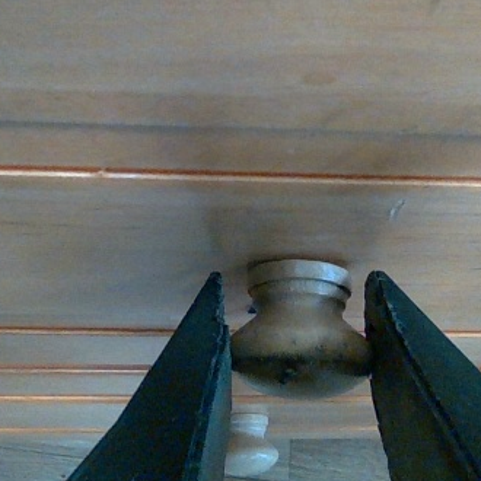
Distance from the claw tips to the round wooden knob near (x=300, y=340) is estimated at 14 mm.
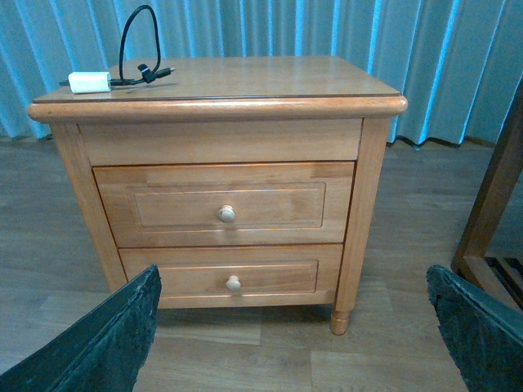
Distance from the claw tips to the charger near (x=88, y=82) is estimated at 425 mm.
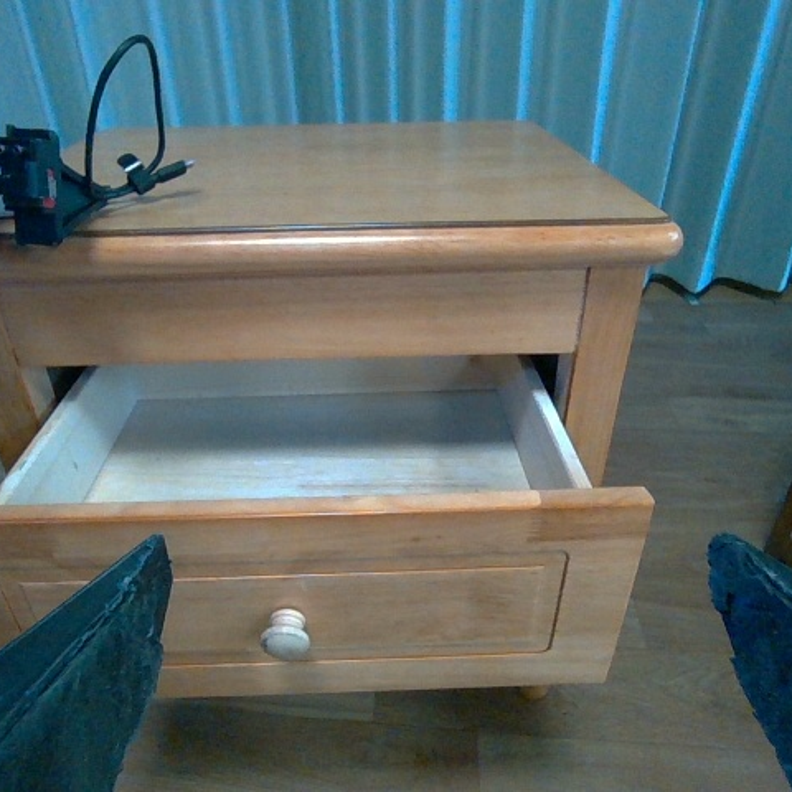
Distance from the claw tips to the drawer near (x=284, y=578) is estimated at 247 mm.
